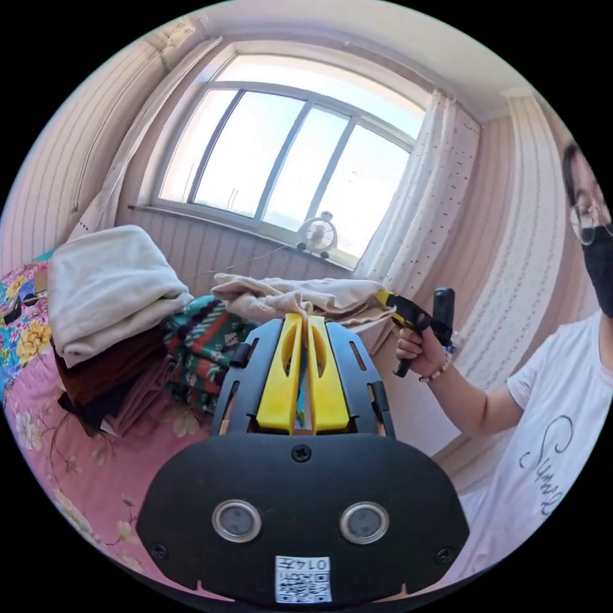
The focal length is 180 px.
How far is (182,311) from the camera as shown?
0.266 meters

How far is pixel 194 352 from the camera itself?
248 mm

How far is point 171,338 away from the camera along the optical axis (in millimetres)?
252
